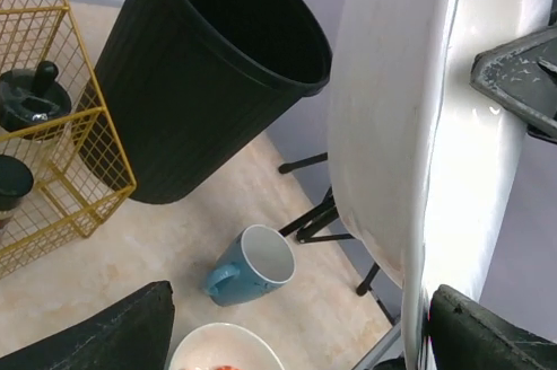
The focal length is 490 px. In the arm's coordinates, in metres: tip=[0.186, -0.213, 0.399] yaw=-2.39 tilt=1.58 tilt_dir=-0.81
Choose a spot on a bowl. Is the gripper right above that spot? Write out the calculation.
Bowl: pixel (219, 345)
Spot straight below the gripper: below the picture
Error right in the picture ≈ 0.168 m
Error up in the picture ≈ 0.185 m
Picture right, in the arm's axes = (cos(yaw), sin(yaw)) = (cos(-2.39), sin(-2.39)) = (-0.731, -0.683)
Picture up, in the arm's axes = (-sin(yaw), cos(yaw)) = (0.683, -0.731)
Move = error right · picture right + error up · picture up = 0.168 · (-0.731, -0.683) + 0.185 · (0.683, -0.731) = (0.004, -0.250) m
Target = tip + move = (0.186, -0.213) + (0.004, -0.250) = (0.190, -0.463) m
Length of the move = √(0.004² + (-0.250)²) = 0.250 m
Lined up (within 0.02 m)? 0.250 ≥ 0.02, so no
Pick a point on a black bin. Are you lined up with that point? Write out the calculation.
Black bin: pixel (216, 53)
Spot straight below the gripper: below the picture
Error right in the picture ≈ 0.008 m
Error up in the picture ≈ 0.338 m
Picture right, in the arm's axes = (cos(yaw), sin(yaw)) = (cos(-2.39), sin(-2.39)) = (-0.731, -0.683)
Picture up, in the arm's axes = (-sin(yaw), cos(yaw)) = (0.683, -0.731)
Move = error right · picture right + error up · picture up = 0.008 · (-0.731, -0.683) + 0.338 · (0.683, -0.731) = (0.225, -0.253) m
Target = tip + move = (0.186, -0.213) + (0.225, -0.253) = (0.411, -0.466) m
Length of the move = √(0.225² + (-0.253)²) = 0.339 m
Lined up (within 0.02 m)? 0.339 ≥ 0.02, so no
